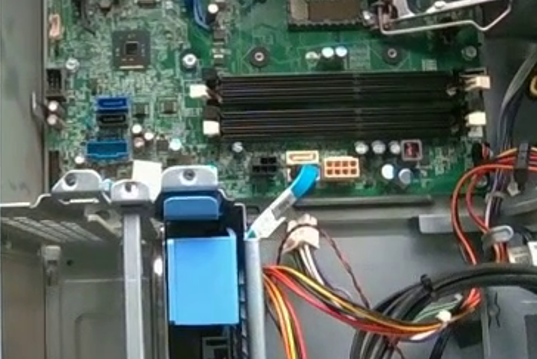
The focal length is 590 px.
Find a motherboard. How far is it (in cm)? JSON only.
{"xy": [219, 12], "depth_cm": 33.2}
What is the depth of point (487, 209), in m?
0.31
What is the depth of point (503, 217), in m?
0.30
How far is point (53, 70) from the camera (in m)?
0.32
